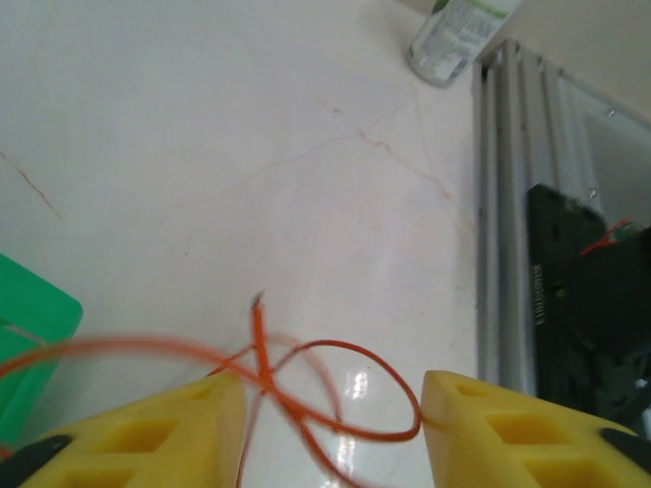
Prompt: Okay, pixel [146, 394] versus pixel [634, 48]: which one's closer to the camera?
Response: pixel [146, 394]

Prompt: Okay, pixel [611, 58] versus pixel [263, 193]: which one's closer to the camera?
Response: pixel [263, 193]

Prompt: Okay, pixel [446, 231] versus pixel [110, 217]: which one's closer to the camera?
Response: pixel [110, 217]

